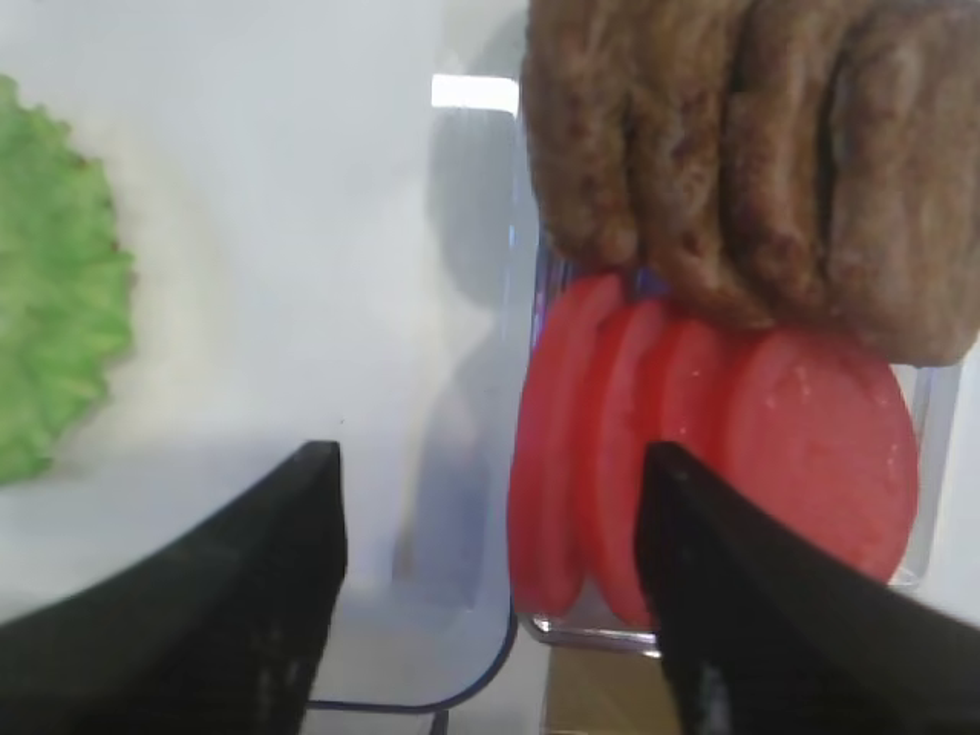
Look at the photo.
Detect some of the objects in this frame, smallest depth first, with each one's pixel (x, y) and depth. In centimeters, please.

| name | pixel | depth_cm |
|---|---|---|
| brown burger patty | [576, 74] | 14.2 |
| brown burger patty | [685, 49] | 15.5 |
| brown burger patty | [777, 155] | 15.6 |
| red tomato slice | [547, 573] | 15.9 |
| brown burger patty | [904, 262] | 16.0 |
| red tomato slice | [610, 458] | 16.3 |
| red tomato slice | [688, 374] | 18.0 |
| red tomato slice | [818, 434] | 19.8 |
| green lettuce leaf | [66, 282] | 20.3 |
| clear plastic tray | [326, 210] | 22.1 |
| clear plastic tray | [931, 395] | 22.5 |

